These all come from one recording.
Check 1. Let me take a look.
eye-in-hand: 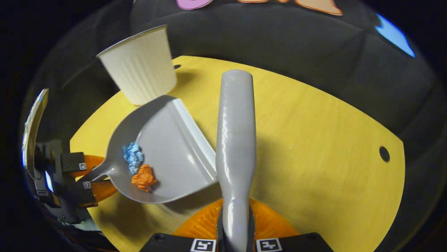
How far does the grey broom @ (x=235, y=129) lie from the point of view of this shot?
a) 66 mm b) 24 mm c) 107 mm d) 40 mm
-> c
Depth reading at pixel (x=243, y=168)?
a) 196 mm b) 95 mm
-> b
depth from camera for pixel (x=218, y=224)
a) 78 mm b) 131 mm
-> a
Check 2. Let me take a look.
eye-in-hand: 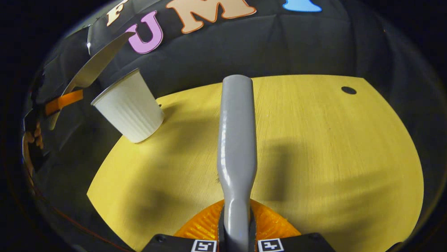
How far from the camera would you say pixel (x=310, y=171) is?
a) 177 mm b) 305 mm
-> a
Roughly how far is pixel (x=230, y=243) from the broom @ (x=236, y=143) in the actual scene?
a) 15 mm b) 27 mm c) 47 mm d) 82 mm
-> d
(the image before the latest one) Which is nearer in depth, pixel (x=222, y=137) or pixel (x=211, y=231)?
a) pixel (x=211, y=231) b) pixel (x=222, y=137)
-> a
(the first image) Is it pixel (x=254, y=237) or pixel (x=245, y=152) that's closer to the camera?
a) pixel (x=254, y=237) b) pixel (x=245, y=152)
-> a
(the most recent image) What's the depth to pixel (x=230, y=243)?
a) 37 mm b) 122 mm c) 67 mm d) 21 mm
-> c
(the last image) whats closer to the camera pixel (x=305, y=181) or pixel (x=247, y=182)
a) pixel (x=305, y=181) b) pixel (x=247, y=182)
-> b
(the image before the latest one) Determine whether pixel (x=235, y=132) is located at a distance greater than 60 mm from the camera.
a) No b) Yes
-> b
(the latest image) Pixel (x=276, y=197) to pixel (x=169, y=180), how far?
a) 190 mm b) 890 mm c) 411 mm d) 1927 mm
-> a
